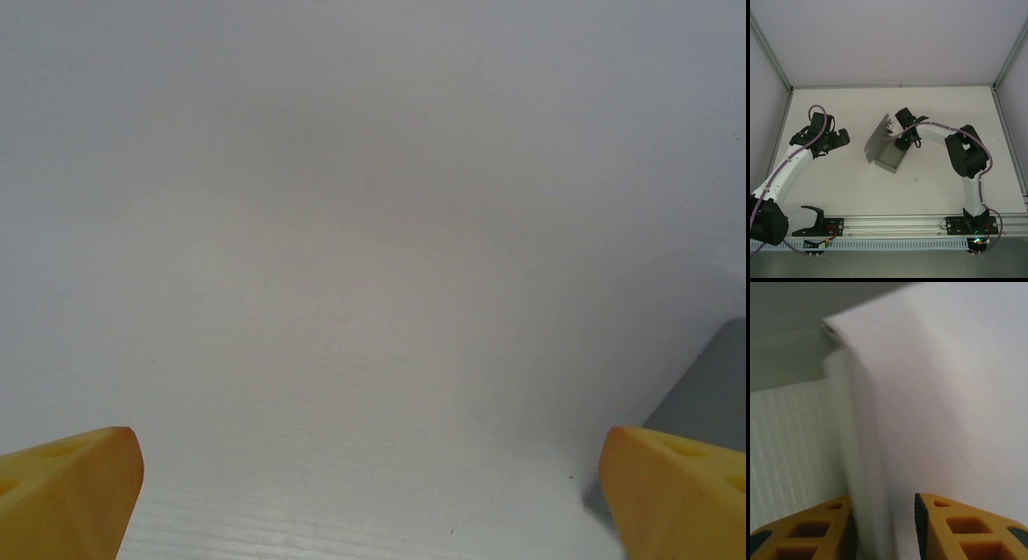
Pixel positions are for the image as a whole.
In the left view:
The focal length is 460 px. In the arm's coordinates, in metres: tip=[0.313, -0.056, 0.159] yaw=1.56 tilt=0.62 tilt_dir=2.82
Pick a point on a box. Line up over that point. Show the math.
Box: pixel (713, 378)
Going straight down, the gripper lands at: (317, 385)
Offset right in the picture ~ 0.221 m
Offset up in the picture ~ 0.000 m
Picture right, in the arm's axes = (cos(yaw), sin(yaw)) = (cos(1.56), sin(1.56)) = (0.011, 1.000)
Picture up, in the arm's axes = (-sin(yaw), cos(yaw)) = (-1.000, 0.011)
Move = offset right * picture right + offset up * picture up = 0.221 * (0.011, 1.000) + 0.000 * (-1.000, 0.011) = (0.002, 0.221) m
Target = tip + move = (0.313, -0.056) + (0.002, 0.221) = (0.315, 0.165) m
Distance to move = sqrt(0.002**2 + 0.221**2) = 0.221 m
Lined up already (within 0.02 m)? 0.221 >= 0.02, so no
